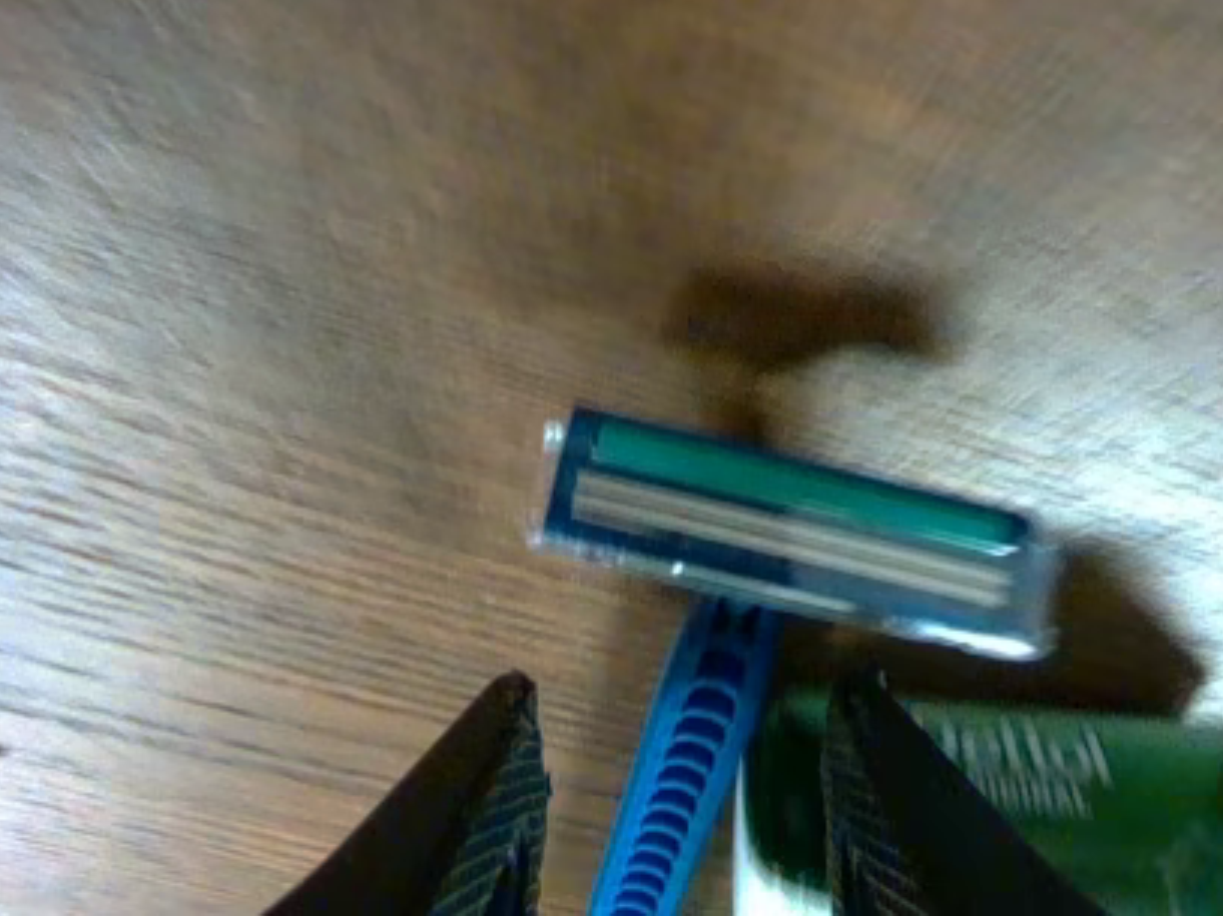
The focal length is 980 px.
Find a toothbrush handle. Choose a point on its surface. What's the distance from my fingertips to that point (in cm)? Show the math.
Where the fingertips would meet: pixel (676, 724), depth ≈ 9.5 cm
Toothbrush handle: pixel (704, 710), depth ≈ 10.1 cm
Forward = object depth - fingertip depth = 10.1 - 9.5 = 0.6 cm
Right of the fingertips ≈ 0.3 cm
Down from the fingertips ≈ 0.1 cm
Total distance = √(forward² + right² + down²) = √(0.6² + 0.3² + 0.1²) = 0.7 cm
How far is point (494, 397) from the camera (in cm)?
9.3
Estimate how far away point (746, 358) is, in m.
0.090
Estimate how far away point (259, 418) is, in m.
0.096
